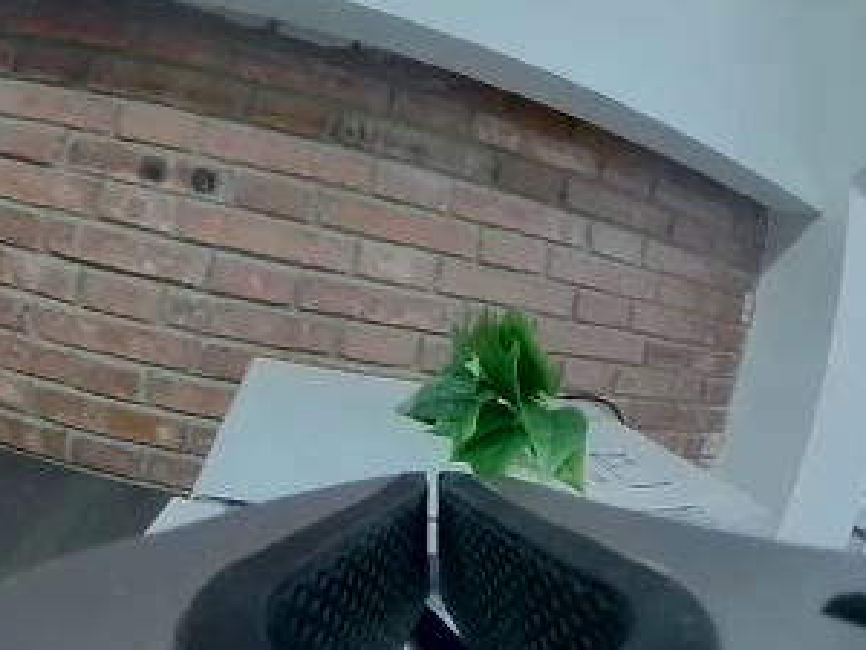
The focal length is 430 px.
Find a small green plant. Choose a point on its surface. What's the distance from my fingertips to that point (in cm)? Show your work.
Where the fingertips would meet: at (460, 467), depth ~ 11.0 cm
Small green plant: at (500, 411), depth ~ 32.2 cm
Ahead = object depth - fingertip depth = 32.2 - 11.0 = 21.2 cm
Right of the fingertips ~ 4.6 cm
Down from the fingertips ~ 5.7 cm
Total distance = sqrt(ahead**2 + right**2 + down**2) = sqrt(21.2**2 + 4.6**2 + 5.7**2) = 22.4 cm
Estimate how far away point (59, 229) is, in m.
0.485
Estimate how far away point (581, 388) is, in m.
0.703
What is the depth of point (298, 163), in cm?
56.9
